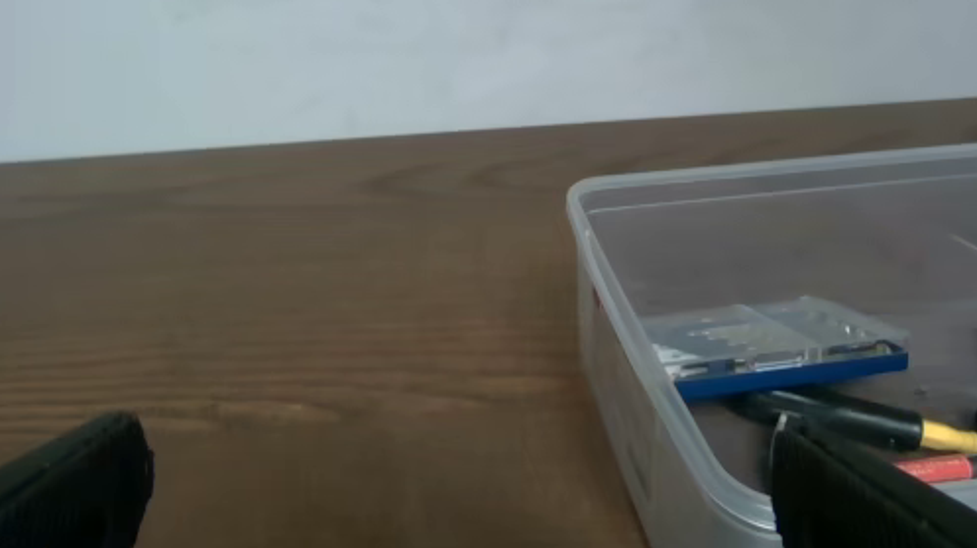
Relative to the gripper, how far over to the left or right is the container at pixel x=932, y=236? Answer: 26.0 centimeters right
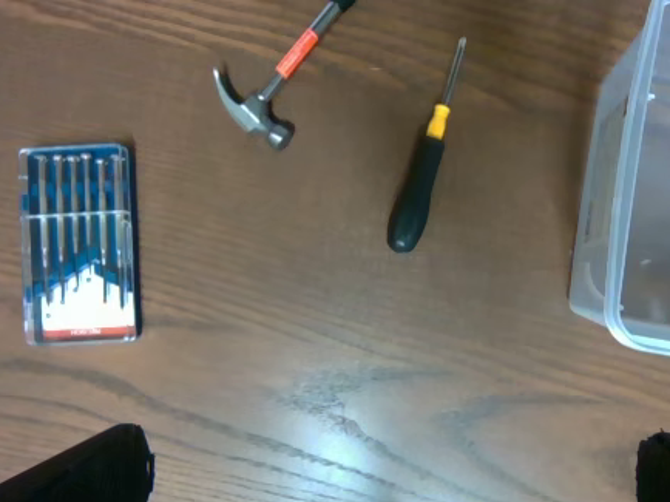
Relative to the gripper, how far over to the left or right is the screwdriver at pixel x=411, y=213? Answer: 1.0 centimeters right
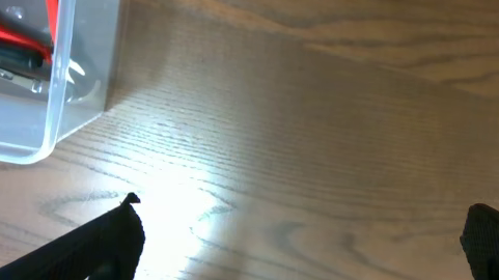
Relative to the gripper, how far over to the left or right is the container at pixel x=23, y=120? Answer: 26.6 centimeters left
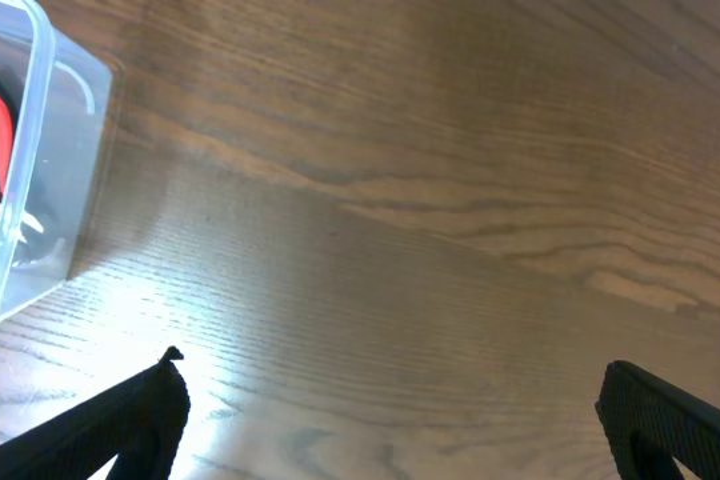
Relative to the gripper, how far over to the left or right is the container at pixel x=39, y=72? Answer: 17.1 centimeters left
